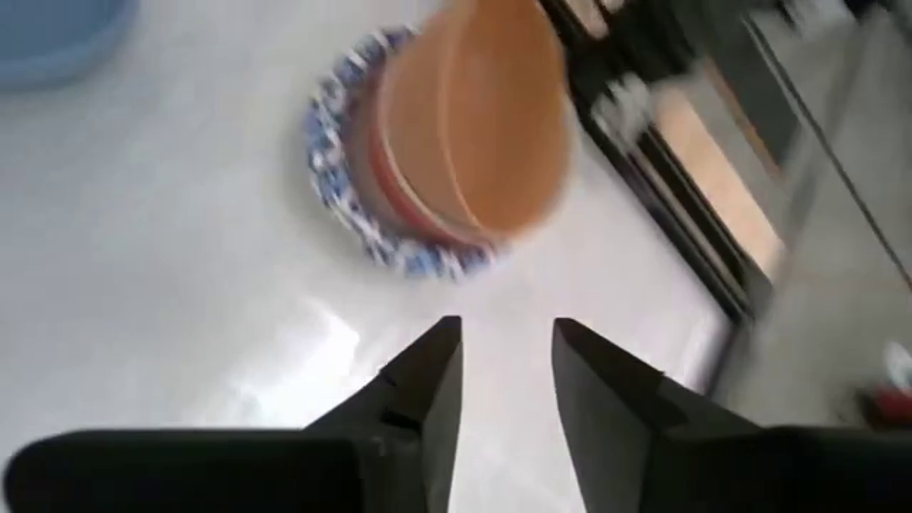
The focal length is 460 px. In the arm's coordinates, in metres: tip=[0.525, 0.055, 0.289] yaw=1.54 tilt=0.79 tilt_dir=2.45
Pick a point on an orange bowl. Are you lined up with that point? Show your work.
Orange bowl: pixel (478, 121)
Spot straight below the gripper: (274, 358)
Offset right in the image ≈ 0.100 m
Offset up in the image ≈ 0.167 m
Image right, in the arm's axes = (cos(yaw), sin(yaw)) = (cos(1.54), sin(1.54)) = (0.031, 1.000)
Image up, in the arm's axes = (-sin(yaw), cos(yaw)) = (-1.000, 0.031)
Move = offset right · image right + offset up · image up = 0.100 · (0.031, 1.000) + 0.167 · (-1.000, 0.031) = (-0.164, 0.105) m
Target = tip + move = (0.525, 0.055) + (-0.164, 0.105) = (0.361, 0.160) m
Distance to move = √((-0.164)² + 0.105²) = 0.195 m
Lined up (within 0.02 m)? 0.195 ≥ 0.02, so no
